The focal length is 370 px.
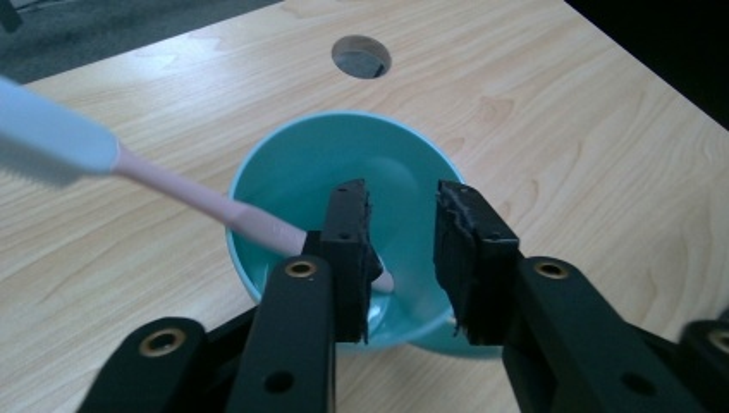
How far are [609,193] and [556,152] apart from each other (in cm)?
5.1

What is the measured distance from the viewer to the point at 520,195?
26.9 cm

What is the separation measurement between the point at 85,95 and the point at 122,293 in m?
0.140

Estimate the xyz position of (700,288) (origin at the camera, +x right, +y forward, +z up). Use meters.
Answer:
(0.238, 0.263, -0.058)

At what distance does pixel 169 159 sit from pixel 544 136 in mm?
277

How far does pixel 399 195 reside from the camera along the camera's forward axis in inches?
6.82

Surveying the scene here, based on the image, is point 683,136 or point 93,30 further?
point 93,30

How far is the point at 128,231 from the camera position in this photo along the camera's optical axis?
20.7 centimetres

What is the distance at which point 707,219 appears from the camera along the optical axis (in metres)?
0.294

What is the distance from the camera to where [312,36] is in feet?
1.001

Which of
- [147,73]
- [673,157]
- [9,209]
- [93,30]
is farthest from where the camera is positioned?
[93,30]

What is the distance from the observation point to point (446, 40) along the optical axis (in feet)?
1.095

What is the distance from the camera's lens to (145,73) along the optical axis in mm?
259

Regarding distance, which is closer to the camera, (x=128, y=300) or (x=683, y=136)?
(x=128, y=300)

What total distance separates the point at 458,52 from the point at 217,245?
25.8cm

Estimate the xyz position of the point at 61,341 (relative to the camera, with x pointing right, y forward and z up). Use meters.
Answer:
(-0.146, 0.178, -0.065)

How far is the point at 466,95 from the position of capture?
0.307 meters

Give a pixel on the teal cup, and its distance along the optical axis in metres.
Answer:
[284, 162], 0.147 metres
